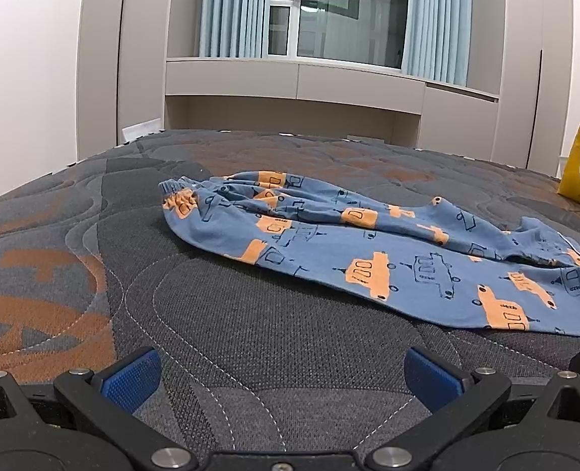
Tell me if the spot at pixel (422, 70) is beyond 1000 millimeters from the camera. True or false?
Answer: true
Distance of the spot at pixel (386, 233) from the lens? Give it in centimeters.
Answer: That's 44.0 centimeters.
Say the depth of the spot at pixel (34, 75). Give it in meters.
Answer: 1.385 meters, roughly.
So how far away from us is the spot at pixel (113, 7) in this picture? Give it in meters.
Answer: Approximately 1.611 meters.
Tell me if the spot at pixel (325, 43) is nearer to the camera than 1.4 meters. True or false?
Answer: false
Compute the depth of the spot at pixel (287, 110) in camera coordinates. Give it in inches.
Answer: Maybe 87.0 inches.
